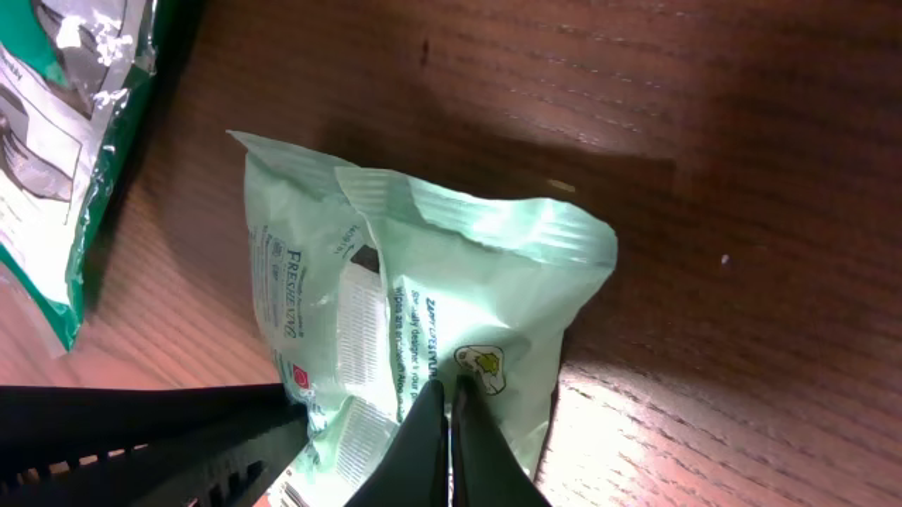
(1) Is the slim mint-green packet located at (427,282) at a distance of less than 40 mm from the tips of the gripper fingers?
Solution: Yes.
